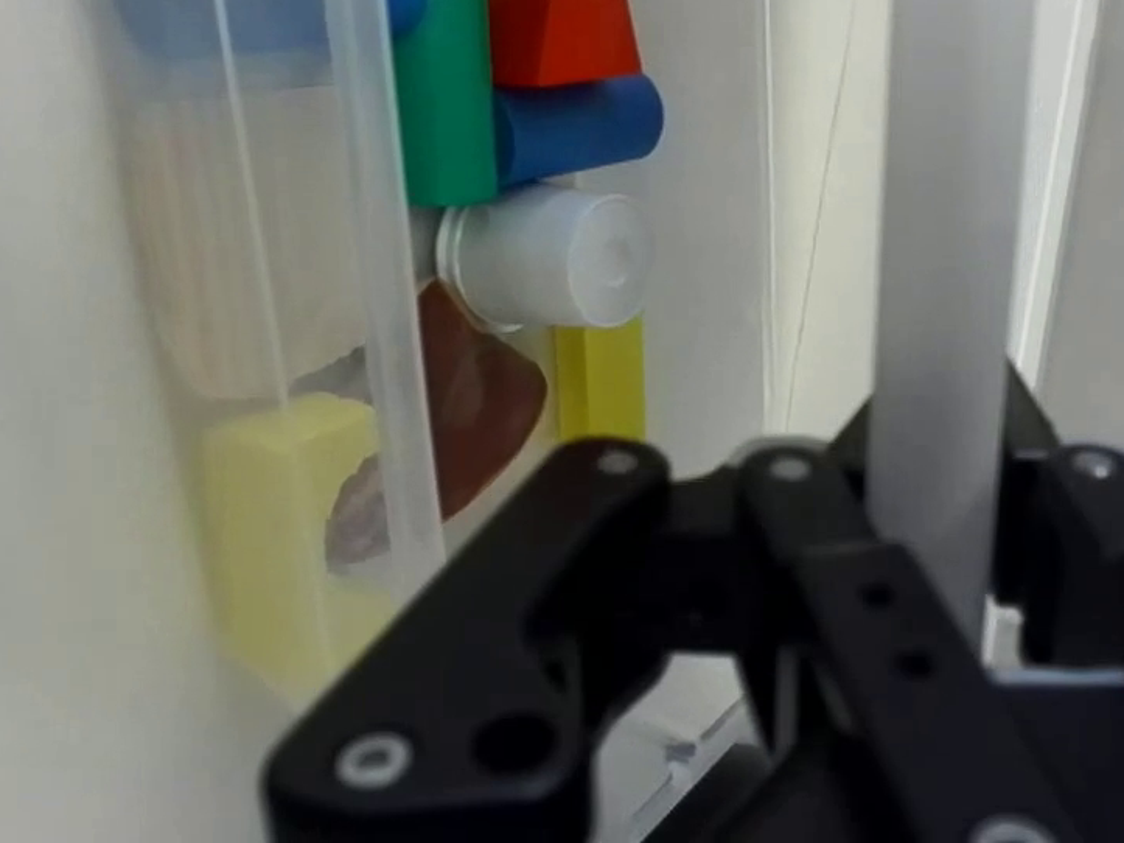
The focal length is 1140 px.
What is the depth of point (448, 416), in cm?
31.3
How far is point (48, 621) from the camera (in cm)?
25.2
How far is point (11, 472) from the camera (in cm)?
24.1
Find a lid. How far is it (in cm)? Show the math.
Location: (963, 112)
Endpoints: (885, 176), (1020, 183)
Size in pixels = sqrt((1020 - 885)^2 + (183 - 176)^2) = 135 px
True size: about 1.4 cm
Distance = focal length * true size / size in pixels = 1140 * 1.4 / 135 = 11.8 cm
